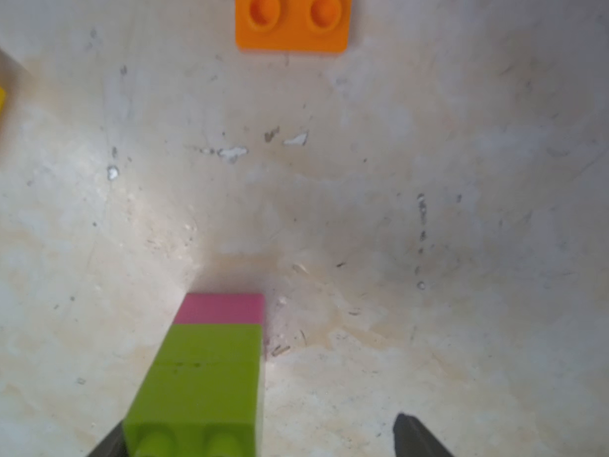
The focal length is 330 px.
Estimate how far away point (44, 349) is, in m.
0.145
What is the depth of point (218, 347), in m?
0.100
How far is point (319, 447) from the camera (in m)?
0.158
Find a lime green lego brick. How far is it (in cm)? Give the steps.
Location: (196, 343)
Edge pixels: (162, 344), (262, 342)
Size in the image = √((262 − 162)² + (344 − 342)²) = 100 px
Physical size ≈ 3.0 cm
Distance from the camera = focal length × physical size ÷ size in the image = 330 × 3.0 ÷ 100 = 9.9 cm
